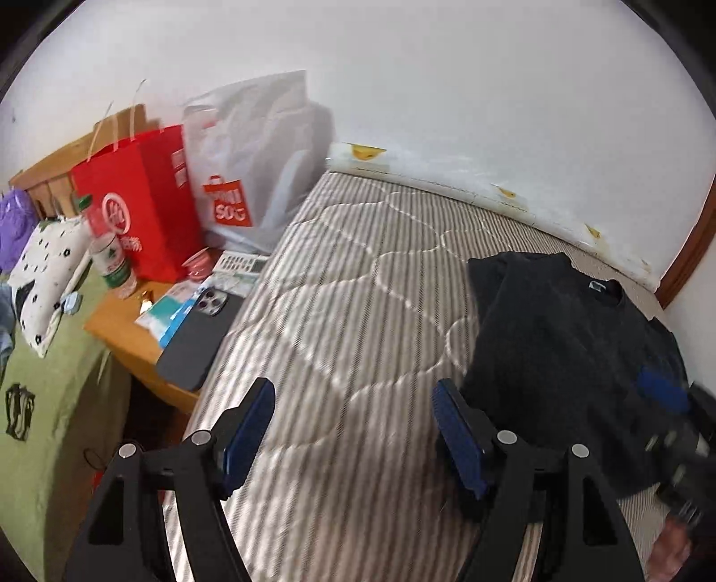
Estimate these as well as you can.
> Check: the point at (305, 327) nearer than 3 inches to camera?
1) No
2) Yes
1) No
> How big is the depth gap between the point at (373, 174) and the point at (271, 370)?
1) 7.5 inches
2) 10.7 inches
1) 7.5 inches
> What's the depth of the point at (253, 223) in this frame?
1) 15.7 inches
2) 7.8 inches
1) 15.7 inches
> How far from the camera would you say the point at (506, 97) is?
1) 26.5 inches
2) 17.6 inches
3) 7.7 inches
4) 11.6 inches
4) 11.6 inches
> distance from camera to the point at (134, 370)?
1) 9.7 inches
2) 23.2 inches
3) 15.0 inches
3) 15.0 inches
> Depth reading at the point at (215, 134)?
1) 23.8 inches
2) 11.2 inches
2) 11.2 inches
